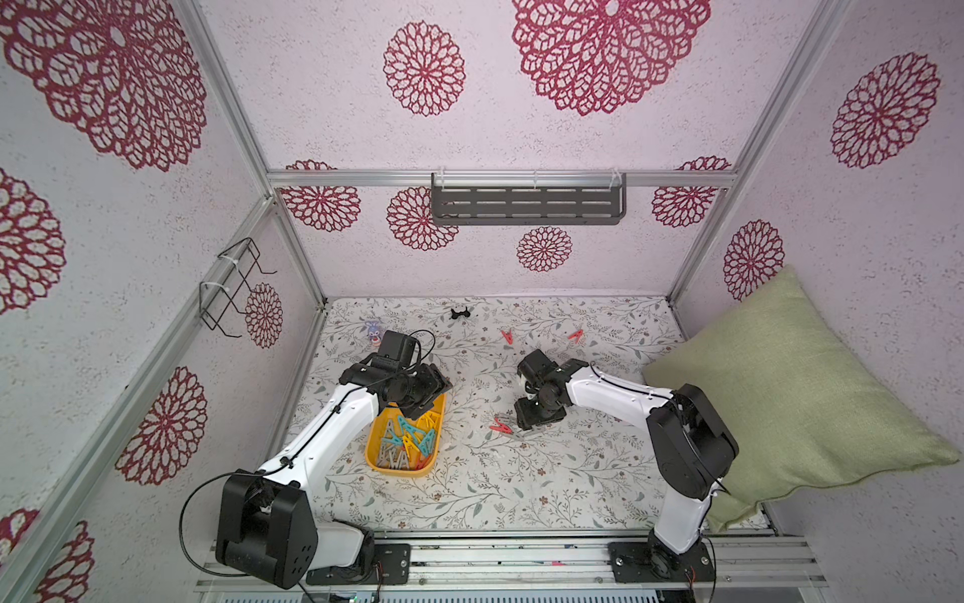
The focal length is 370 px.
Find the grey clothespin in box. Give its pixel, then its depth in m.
(392, 455), 0.883 m
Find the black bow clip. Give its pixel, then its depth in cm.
(466, 313), 119.0 cm
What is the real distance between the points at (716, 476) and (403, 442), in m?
0.641
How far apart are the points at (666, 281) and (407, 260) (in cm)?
85.6
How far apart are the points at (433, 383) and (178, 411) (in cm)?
47.6
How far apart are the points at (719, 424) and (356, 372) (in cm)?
53.9
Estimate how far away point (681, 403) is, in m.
0.536
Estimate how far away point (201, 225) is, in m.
0.748
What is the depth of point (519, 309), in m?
1.221
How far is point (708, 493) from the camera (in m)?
0.508
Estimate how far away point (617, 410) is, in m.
0.587
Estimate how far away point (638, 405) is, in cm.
54.0
